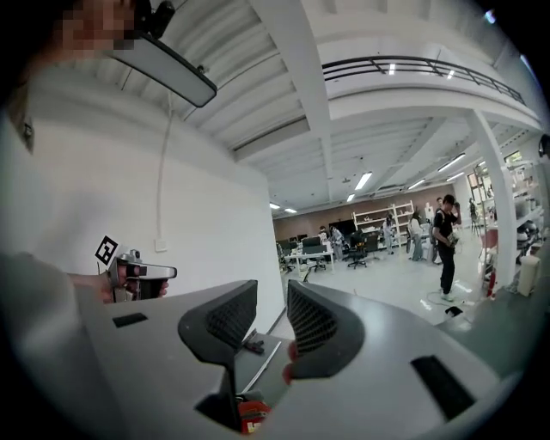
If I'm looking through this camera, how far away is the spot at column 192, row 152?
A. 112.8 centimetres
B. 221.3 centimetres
A
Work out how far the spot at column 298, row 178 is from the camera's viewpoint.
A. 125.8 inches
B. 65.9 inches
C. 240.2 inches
A
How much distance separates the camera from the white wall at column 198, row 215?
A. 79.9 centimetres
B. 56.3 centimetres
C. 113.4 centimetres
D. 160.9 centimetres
C
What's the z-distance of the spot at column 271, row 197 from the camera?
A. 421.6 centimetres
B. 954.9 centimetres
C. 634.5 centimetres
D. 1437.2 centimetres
A
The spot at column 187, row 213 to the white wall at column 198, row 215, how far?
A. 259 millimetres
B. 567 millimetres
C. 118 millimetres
C
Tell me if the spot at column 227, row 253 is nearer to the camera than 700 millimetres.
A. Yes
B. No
B
